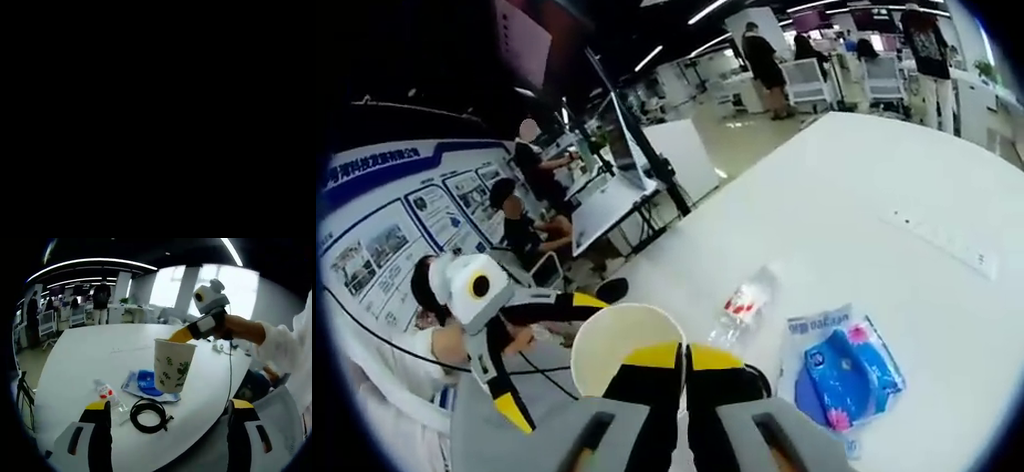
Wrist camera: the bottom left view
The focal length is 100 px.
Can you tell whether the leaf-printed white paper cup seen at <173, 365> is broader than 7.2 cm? nope
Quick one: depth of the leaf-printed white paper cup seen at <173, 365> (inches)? 5.8
